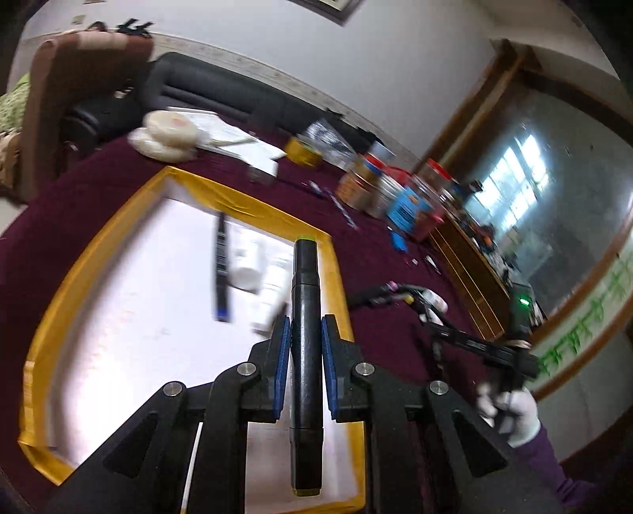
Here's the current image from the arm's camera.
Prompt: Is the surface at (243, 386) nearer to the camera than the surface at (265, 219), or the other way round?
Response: The surface at (243, 386) is closer.

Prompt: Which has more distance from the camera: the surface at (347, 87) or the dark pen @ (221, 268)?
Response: The surface at (347, 87) is further.

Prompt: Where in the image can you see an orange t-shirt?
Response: I can't tell, because I don't see any orange t-shirt.

